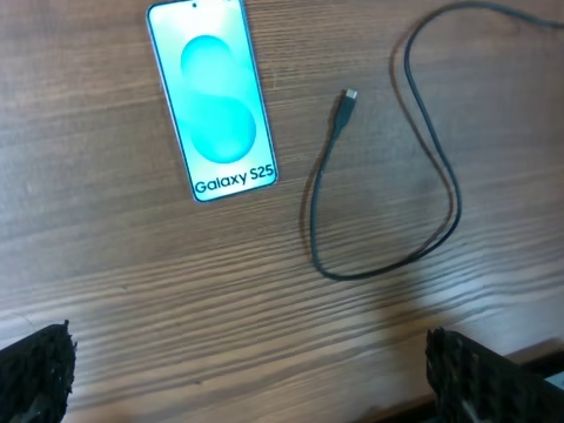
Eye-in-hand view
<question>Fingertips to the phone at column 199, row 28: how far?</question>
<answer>9.7 in.</answer>
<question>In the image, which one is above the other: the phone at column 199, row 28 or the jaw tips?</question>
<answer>The phone at column 199, row 28.</answer>
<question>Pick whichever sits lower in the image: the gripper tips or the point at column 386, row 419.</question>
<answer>The point at column 386, row 419.</answer>
